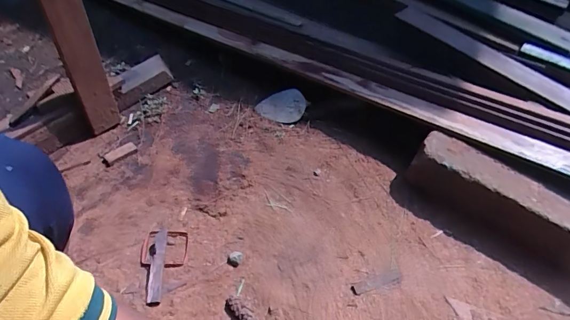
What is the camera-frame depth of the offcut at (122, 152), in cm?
78.8
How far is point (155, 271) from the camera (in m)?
0.603
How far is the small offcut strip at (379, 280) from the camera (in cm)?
63.1
